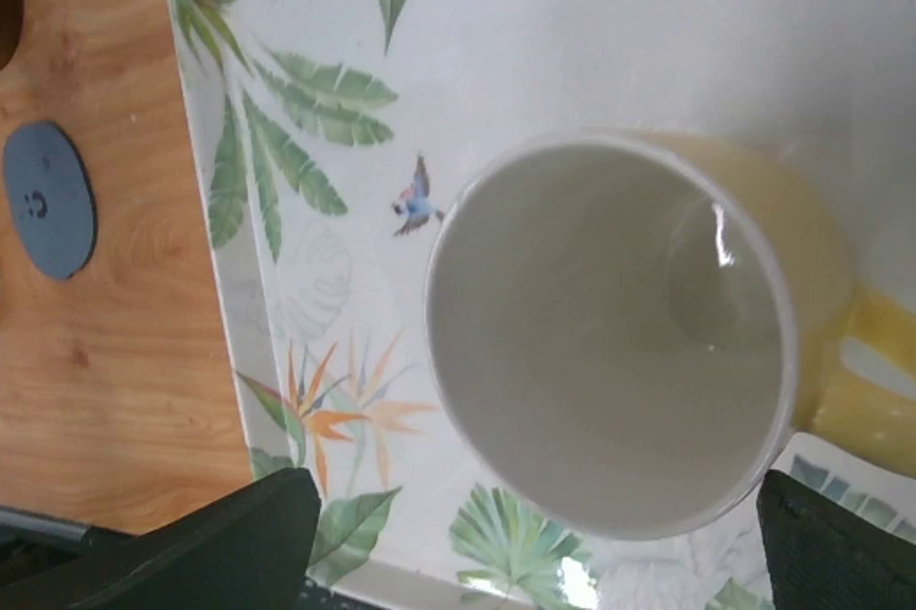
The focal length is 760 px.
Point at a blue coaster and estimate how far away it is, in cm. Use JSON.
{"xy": [46, 180], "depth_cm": 41.1}
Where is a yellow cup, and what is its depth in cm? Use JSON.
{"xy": [677, 259], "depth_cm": 21.5}
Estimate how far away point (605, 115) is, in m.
0.239
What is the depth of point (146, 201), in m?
0.377
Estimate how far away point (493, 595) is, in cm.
32.5
